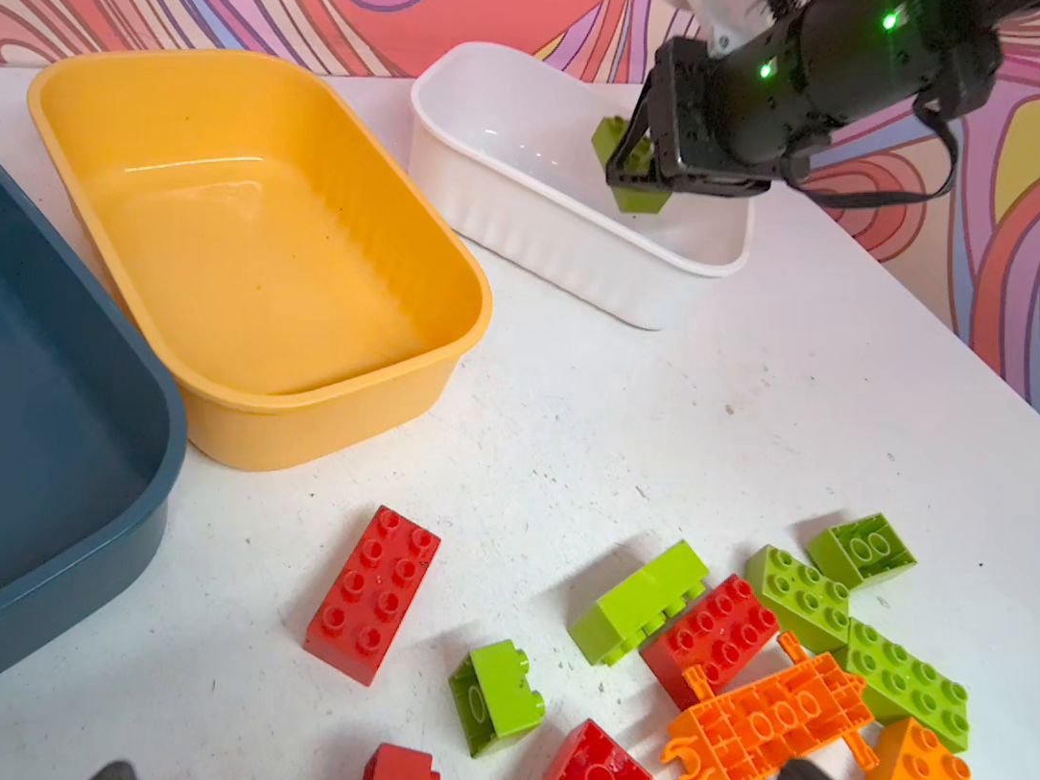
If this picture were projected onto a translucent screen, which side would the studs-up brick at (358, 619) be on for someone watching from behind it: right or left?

right

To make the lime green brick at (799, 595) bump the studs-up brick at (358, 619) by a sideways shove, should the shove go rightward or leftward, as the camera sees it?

leftward

